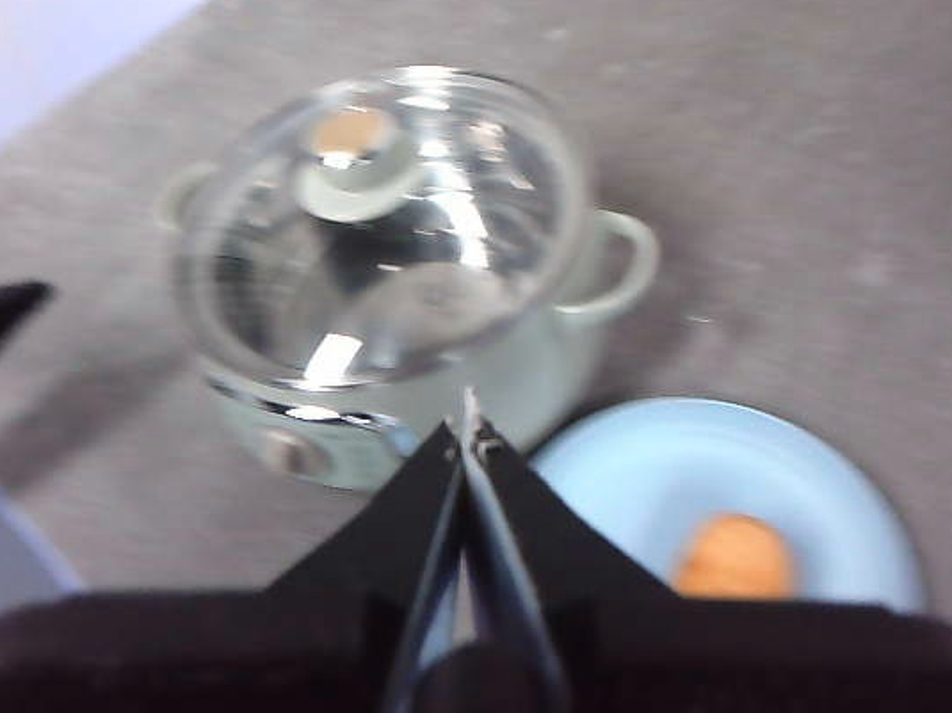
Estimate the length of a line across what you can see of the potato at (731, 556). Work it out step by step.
Actual span ≈ 5.1 cm
Edge pixels: (682, 555), (795, 558)
Span in pixels = √((795 - 682)² + (558 - 555)²) = 113 px
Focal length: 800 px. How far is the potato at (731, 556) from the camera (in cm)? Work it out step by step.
Depth = focal length × actual span / span in pixels = 800 × 5.1 / 113 = 36.1 cm
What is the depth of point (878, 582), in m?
0.394
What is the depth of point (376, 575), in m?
0.082
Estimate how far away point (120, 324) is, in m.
0.627
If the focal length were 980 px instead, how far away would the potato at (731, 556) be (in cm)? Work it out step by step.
Depth = focal length × actual span / span in pixels = 980 × 5.1 / 113 = 44.2 cm
